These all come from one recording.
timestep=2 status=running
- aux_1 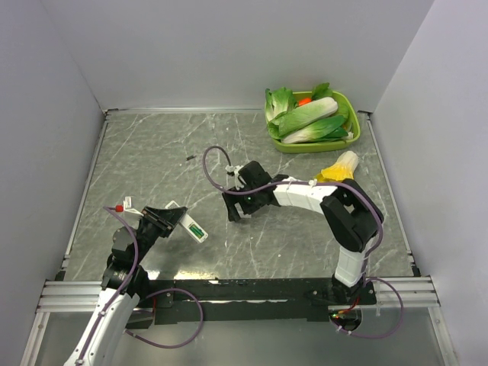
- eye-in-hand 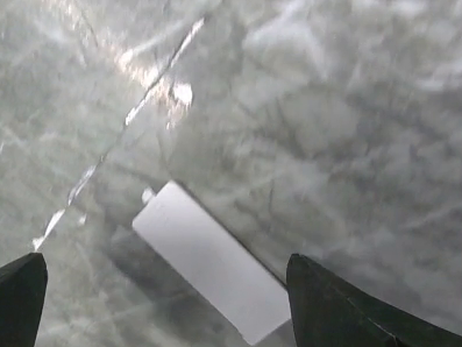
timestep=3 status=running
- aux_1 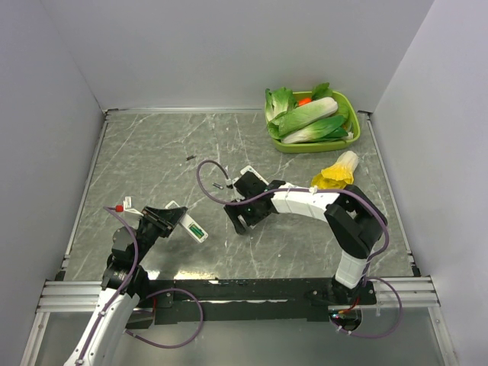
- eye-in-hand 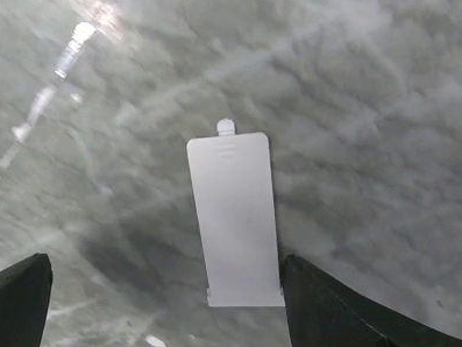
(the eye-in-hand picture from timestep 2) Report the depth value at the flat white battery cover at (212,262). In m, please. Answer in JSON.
{"answer_m": 0.161}
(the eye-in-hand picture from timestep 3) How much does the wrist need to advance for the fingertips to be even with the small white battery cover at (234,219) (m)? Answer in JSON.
{"answer_m": 0.011}
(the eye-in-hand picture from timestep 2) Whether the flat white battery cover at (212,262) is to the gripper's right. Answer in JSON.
{"answer": true}
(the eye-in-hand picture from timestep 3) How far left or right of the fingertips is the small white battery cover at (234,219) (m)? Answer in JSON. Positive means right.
{"right_m": 0.022}
